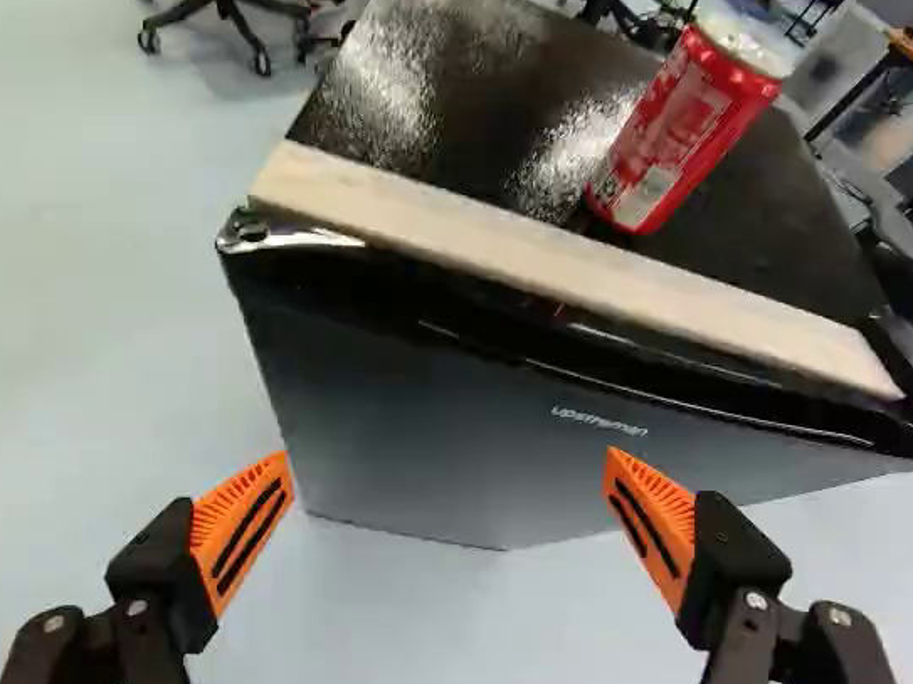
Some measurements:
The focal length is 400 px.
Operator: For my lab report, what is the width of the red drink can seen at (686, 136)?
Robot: 0.057 m.
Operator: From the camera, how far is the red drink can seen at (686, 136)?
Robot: 0.215 m.
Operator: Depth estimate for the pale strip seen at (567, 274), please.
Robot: 0.234 m.
